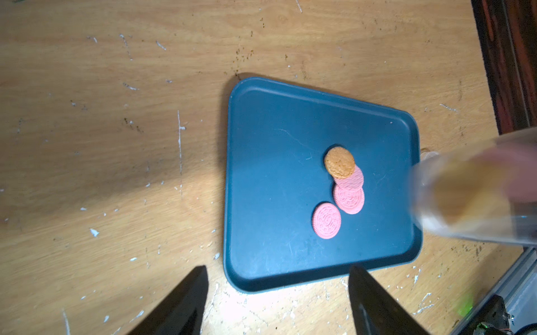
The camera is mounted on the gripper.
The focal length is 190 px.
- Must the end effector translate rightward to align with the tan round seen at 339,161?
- Yes
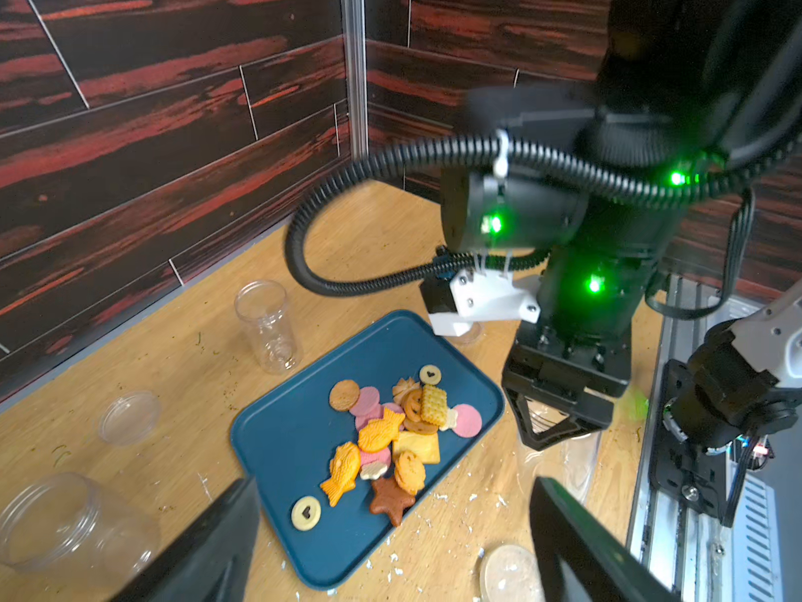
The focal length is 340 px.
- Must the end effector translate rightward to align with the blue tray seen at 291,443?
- No
